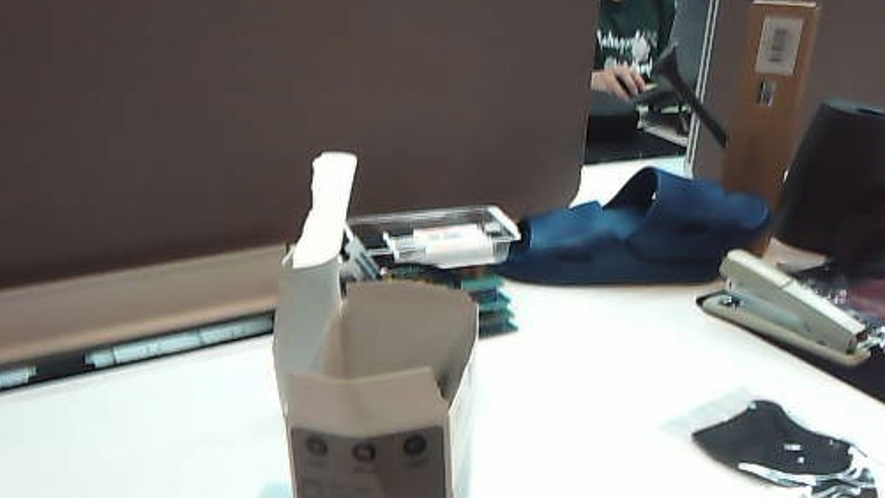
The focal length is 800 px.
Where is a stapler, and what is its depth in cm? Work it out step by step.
Pixel: (763, 301)
Edge pixels: (727, 282), (867, 342)
Size in the image = √((867 - 727)² + (342 - 282)²) = 152 px
Real size ≈ 14.2 cm
Distance = focal length · real size / size in the image = 800 · 14.2 / 152 = 74.7 cm
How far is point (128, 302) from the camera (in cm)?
80.1
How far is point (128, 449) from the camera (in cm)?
61.7
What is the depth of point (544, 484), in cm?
58.3
